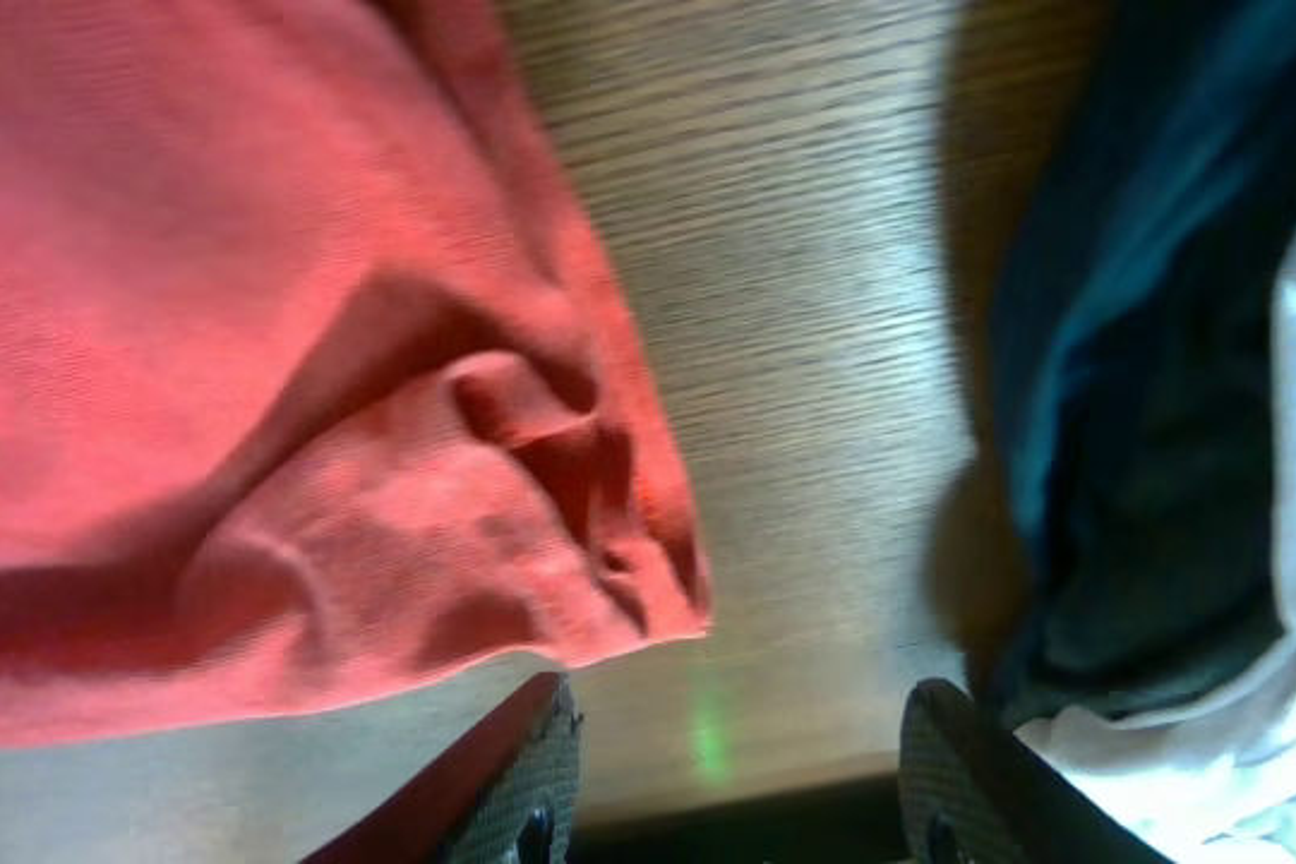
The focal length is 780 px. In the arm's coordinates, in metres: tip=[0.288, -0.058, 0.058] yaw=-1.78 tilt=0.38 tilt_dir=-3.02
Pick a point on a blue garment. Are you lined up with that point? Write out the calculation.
Blue garment: at (1237, 92)
Where the gripper would land: (690, 352)
Gap right in the image ≈ 0.062 m
Gap up in the image ≈ 0.057 m
Image right, in the arm's axes = (cos(yaw), sin(yaw)) = (cos(-1.78), sin(-1.78)) = (-0.208, -0.978)
Image up, in the arm's axes = (-sin(yaw), cos(yaw)) = (0.978, -0.208)
Move = gap right × image right + gap up × image up = 0.062 × (-0.208, -0.978) + 0.057 × (0.978, -0.208) = (0.043, -0.072) m
Goal = tip + move = (0.288, -0.058) + (0.043, -0.072) = (0.331, -0.130) m
Distance to move = √(0.043² + (-0.072)²) = 0.084 m
Lined up (within 0.02 m)? 0.084 ≥ 0.02, so no
